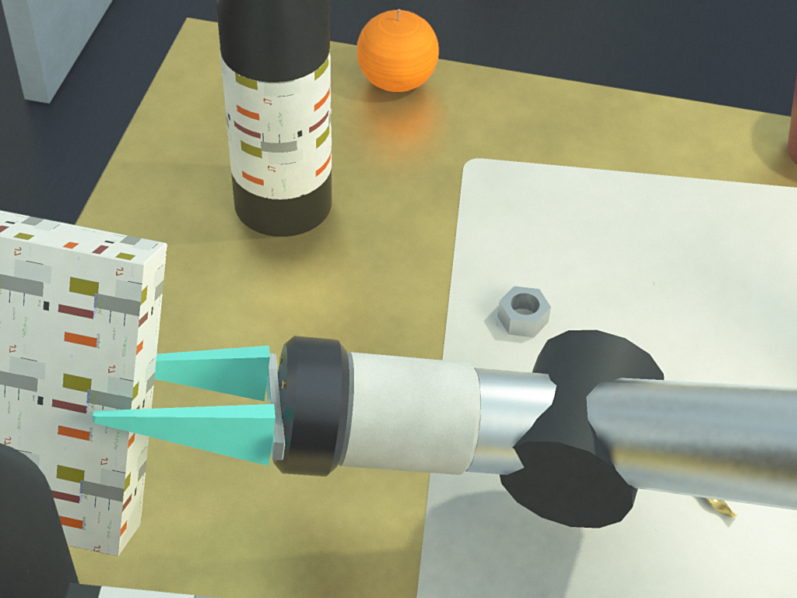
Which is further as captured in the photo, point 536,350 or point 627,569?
point 536,350

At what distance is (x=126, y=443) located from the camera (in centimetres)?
72.7

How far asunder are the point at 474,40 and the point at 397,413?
1.675 m

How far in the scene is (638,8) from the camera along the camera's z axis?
2.405 metres

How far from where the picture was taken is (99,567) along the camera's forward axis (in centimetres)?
83.0

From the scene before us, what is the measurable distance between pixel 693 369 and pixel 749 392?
0.263m

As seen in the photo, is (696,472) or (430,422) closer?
(696,472)

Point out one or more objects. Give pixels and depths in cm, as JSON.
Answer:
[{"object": "nut", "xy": [524, 301], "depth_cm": 97.2}]

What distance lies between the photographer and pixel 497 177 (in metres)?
1.068

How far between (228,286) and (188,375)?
208mm

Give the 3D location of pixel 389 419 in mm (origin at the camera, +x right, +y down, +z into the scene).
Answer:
(-5, 66, 742)

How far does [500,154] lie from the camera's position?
1088 millimetres

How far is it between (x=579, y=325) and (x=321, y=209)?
215 millimetres

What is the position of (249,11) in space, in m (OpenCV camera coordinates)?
(-0.097, -0.187, 0.875)

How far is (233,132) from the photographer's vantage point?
962 mm

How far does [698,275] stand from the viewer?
100.4cm

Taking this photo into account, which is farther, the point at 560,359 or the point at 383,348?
the point at 383,348

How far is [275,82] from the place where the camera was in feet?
2.977
